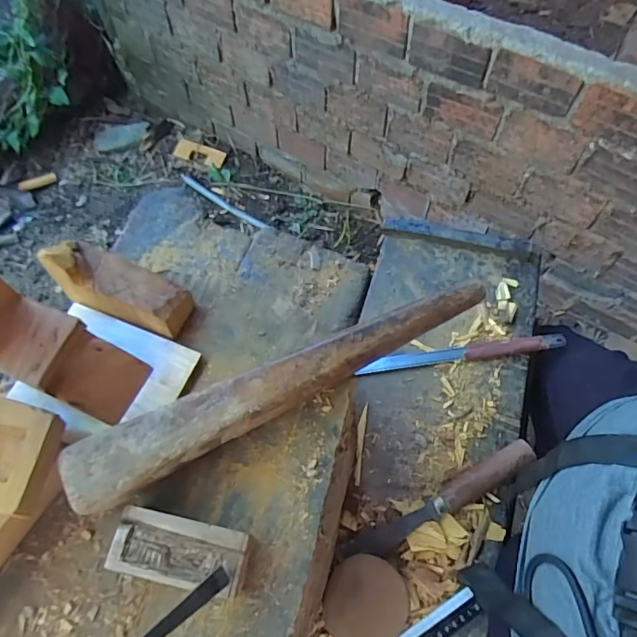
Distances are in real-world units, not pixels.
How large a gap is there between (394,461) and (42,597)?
1.289 feet

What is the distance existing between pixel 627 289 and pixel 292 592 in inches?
44.53

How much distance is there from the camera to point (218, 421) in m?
0.398

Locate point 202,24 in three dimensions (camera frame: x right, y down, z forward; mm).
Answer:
(-319, -809, 1307)

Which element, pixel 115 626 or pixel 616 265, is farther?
pixel 616 265

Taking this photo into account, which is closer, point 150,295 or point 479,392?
point 150,295

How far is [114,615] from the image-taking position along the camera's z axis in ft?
1.234

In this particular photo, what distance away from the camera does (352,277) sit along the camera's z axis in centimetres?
75.0

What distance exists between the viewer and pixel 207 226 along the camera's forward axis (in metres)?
0.815

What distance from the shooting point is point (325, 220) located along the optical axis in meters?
1.542

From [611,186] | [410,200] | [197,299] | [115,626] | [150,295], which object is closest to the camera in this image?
[115,626]

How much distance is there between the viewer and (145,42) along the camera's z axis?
1522mm

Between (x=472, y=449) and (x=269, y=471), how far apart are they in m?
0.298

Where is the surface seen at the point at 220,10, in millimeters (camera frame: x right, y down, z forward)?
(-253, -796, 1227)

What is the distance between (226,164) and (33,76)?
64.4cm

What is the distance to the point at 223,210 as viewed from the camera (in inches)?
61.01

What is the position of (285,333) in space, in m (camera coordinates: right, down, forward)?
(-0.034, 0.015, 0.490)

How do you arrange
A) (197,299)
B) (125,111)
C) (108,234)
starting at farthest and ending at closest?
(125,111) → (108,234) → (197,299)

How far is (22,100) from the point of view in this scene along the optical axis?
4.965ft

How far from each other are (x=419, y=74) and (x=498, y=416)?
2.606 feet

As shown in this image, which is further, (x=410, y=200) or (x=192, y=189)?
(x=192, y=189)

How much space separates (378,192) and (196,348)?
1.081m

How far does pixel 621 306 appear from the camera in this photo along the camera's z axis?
3.977ft
